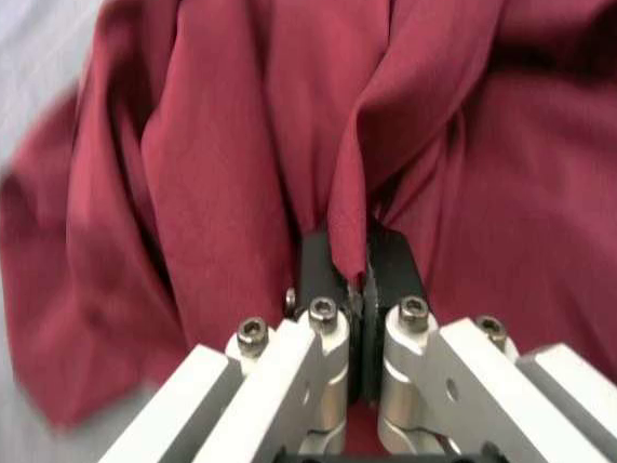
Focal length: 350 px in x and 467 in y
[request] Camera distance of point x=183, y=213? Measure in mm. Number only.
[reply] 135
[request] Point x=443, y=179 — depth? Measure in mm. Number only.
[reply] 153
[request] closer one? point x=135, y=5 / point x=70, y=38
[reply] point x=135, y=5
[request] Does the gap between the lens and point x=576, y=68 exceed 69 mm? Write 1 for yes and 0 for no.
[reply] 1
[request] If I'm looking through this camera, how far away is point x=555, y=70? Measure in mm. Number only.
[reply] 154
[request] what's the real distance point x=443, y=179 to point x=451, y=151
Measure in mm. Number only.
[reply] 11
